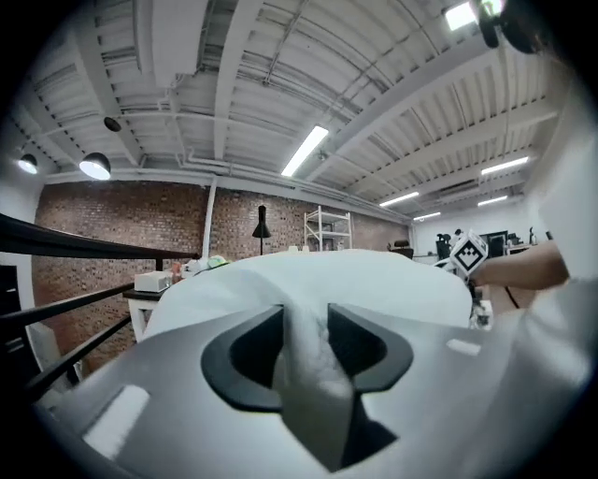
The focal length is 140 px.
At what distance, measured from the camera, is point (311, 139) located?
1.584 metres

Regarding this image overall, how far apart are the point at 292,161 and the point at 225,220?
173.4 cm

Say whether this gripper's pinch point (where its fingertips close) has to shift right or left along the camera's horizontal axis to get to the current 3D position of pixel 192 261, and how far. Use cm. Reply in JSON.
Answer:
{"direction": "left", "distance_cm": 58.0}

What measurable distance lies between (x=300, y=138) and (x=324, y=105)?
2.480 feet

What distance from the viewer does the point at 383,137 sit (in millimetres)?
2074

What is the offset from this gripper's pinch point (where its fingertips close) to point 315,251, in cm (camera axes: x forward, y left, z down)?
(333.6, -28.4, 32.6)

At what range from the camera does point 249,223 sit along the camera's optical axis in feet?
9.323

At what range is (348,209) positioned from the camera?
4236 millimetres

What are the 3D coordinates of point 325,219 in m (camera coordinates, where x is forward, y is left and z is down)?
(3.423, -0.543, -0.404)

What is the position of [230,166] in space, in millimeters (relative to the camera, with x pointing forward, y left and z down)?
(2267, 1342, -1280)

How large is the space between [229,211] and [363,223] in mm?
3970

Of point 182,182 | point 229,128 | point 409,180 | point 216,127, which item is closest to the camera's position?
point 216,127

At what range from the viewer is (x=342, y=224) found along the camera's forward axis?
384.0 centimetres

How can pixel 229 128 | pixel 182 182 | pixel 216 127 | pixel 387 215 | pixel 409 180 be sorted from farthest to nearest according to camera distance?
pixel 387 215, pixel 409 180, pixel 182 182, pixel 229 128, pixel 216 127

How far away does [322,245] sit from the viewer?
140.16 inches

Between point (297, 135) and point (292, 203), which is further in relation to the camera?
point (292, 203)

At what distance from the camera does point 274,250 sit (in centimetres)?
300.1

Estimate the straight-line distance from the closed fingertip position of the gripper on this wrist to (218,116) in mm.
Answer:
2334

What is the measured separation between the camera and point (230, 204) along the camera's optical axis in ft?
8.836

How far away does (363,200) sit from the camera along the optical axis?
3.929 meters

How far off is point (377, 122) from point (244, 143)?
2.246 meters

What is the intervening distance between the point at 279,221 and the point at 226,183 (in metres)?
1.418

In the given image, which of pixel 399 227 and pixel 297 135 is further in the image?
pixel 399 227

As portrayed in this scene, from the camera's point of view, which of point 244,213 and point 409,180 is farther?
point 409,180

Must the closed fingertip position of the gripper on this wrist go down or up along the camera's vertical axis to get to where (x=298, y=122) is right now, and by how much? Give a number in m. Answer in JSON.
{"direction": "up", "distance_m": 1.836}

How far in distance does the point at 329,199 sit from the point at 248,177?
224.8 cm

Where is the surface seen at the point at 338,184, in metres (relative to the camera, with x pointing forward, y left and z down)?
(3.821, -1.000, -1.452)
